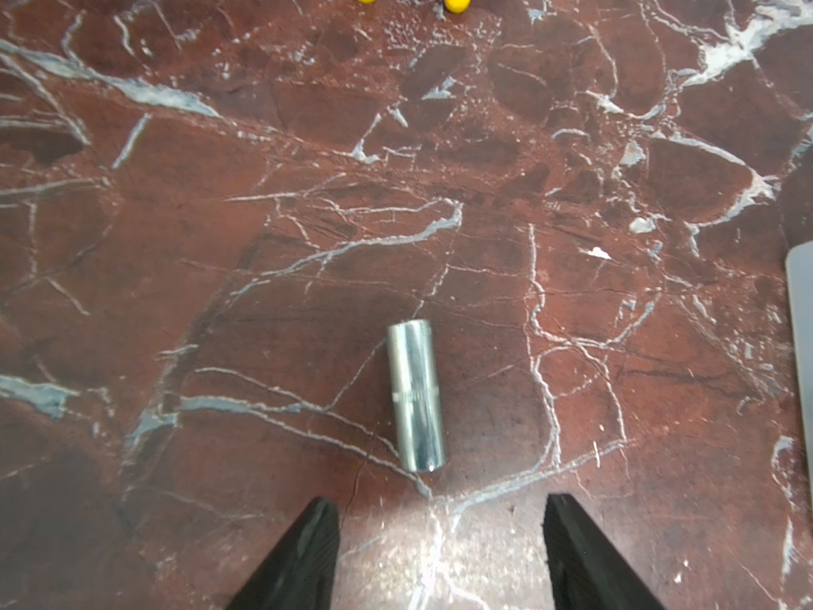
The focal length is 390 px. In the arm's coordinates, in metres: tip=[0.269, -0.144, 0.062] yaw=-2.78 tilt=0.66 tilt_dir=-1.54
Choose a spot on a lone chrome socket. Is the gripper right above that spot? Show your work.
Lone chrome socket: pixel (417, 396)
Going straight down, the gripper lands at: (414, 469)
Gap right in the picture ≈ 0.000 m
Gap up in the picture ≈ 0.023 m
Picture right, in the arm's axes = (cos(yaw), sin(yaw)) = (cos(-2.78), sin(-2.78)) = (-0.935, -0.354)
Picture up, in the arm's axes = (-sin(yaw), cos(yaw)) = (0.354, -0.935)
Move = gap right × picture right + gap up × picture up = 0.000 × (-0.935, -0.354) + 0.023 × (0.354, -0.935) = (0.008, -0.022) m
New position = tip + move = (0.269, -0.144) + (0.008, -0.022) = (0.277, -0.166) m
Length of the move = √(0.008² + (-0.022)²) = 0.023 m
Lined up (within 0.02 m)? 0.023 ≥ 0.02, so no
